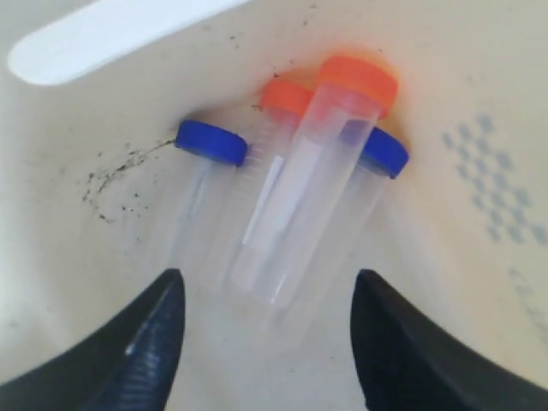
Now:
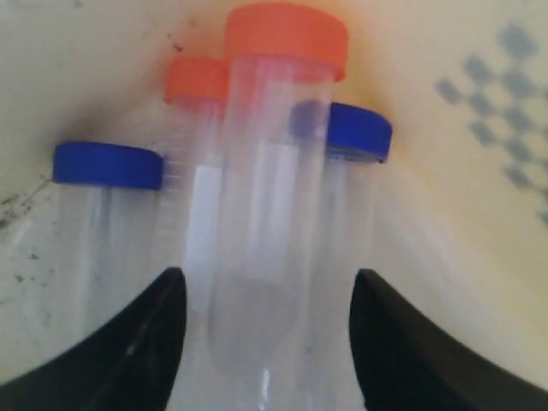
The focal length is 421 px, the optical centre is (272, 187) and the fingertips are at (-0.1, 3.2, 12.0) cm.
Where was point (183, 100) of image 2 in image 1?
[271, 110]
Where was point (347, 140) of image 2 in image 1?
[375, 156]
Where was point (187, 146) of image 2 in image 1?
[269, 140]
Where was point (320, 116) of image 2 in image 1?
[362, 137]
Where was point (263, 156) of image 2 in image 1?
[319, 156]
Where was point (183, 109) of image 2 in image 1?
[271, 115]
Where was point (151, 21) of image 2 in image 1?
[265, 57]
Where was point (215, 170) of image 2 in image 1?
[283, 160]
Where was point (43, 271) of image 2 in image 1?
[140, 206]
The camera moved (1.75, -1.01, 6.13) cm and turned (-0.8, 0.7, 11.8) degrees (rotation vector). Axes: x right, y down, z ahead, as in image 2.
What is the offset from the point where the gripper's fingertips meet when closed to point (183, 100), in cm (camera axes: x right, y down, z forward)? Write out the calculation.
In image 1: (271, 110)
Lens distortion: small
With the camera's turn undone = (271, 110) rotated by (0.8, -0.7, -11.8) degrees = (250, 106)
Shift in x = 250 - 183 = 67 px
Pixels from centre = 250 - 272 = -22 px
Depth = (focal length * move right - pixels from centre * move ahead) / shift = (421 * 1.75 - (-22) * 6.13) / 67 = (736.75 - (-134.86)) / 67 = 871.61 / 67 = 13.0 cm
Right of the camera = (x - centre x) * depth / focal length = (183 - 272) * 13.0 / 421 = -2.7 cm
Down from the camera = (y - centre y) * depth / focal length = (100 - 187) * 13.0 / 421 = -2.7 cm
Offset = (right, down, depth) - fingertips = (-2.7, -2.7, 13.0) - (-0.1, 3.2, 12.0) = (-2.6, -5.9, 1.0) cm
Between the fingers? no
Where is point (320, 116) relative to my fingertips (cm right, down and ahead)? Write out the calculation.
In image 1: (362, 137)
Lens distortion: small
With the camera's turn undone = (362, 137) rotated by (0.8, -0.7, -11.8) degrees = (344, 114)
Shift in x = 344 - 320 = 24 px
Pixels from centre = 344 - 272 = 72 px
Depth = (focal length * move right - pixels from centre * move ahead) / shift = (421 * 1.75 - 72 * 6.13) / 24 = (736.75 - 441.36) / 24 = 295.39 / 24 = 12.3 cm
Right of the camera = (x - centre x) * depth / focal length = (320 - 272) * 12.3 / 421 = 1.4 cm
Down from the camera = (y - centre y) * depth / focal length = (116 - 187) * 12.3 / 421 = -2.1 cm
Offset = (right, down, depth) - fingertips = (1.4, -2.1, 12.3) - (-0.1, 3.2, 12.0) = (1.5, -5.3, 0.3) cm
Between the fingers? no
